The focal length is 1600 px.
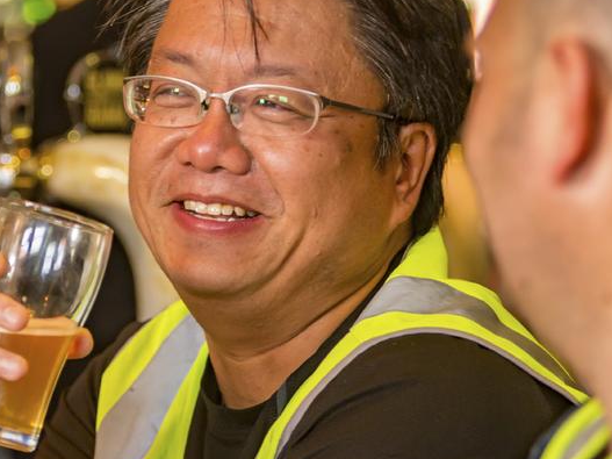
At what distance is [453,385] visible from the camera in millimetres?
1392

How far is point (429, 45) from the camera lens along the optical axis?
1.65 meters

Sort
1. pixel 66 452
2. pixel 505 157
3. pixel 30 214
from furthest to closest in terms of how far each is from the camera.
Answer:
pixel 66 452, pixel 30 214, pixel 505 157

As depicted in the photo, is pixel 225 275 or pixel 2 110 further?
pixel 2 110

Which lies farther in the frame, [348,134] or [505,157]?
[348,134]

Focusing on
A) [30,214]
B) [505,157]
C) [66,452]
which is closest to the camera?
[505,157]

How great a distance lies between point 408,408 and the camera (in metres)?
1.37

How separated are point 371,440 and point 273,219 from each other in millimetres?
295

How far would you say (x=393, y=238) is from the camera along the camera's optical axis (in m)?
1.69

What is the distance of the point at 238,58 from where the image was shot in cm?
157

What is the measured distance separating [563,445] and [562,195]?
9.7 inches

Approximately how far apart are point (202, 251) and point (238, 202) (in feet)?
0.20

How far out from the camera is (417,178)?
1.69 metres

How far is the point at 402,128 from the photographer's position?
1.66 m

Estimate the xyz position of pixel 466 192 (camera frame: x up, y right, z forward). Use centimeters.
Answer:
(5, 20, 198)

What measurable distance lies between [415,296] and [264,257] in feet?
0.49

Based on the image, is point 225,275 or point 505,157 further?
point 225,275

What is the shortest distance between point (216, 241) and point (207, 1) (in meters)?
0.25

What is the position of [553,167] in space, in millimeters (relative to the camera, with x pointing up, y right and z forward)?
(32, 129, 844)

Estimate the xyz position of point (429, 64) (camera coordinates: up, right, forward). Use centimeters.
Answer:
(17, 13, 166)

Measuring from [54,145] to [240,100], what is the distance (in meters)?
0.59

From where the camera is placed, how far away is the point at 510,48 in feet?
2.89

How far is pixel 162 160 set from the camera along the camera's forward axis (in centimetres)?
164
